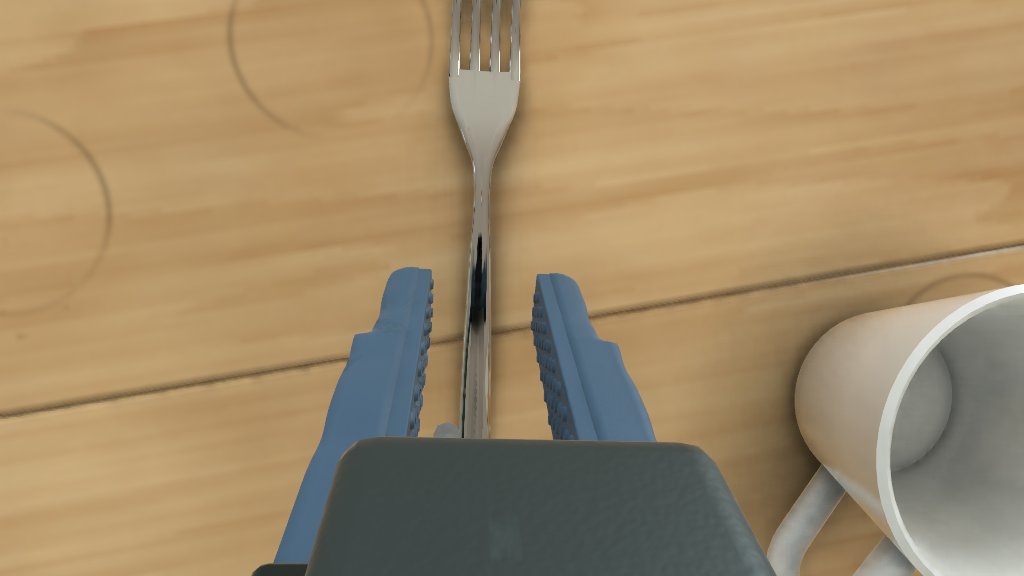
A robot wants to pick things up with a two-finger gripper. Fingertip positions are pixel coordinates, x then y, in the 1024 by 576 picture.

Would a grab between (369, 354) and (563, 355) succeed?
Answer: No

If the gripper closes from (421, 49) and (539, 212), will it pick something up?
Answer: No

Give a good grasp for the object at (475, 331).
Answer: [[435, 253], [521, 253]]

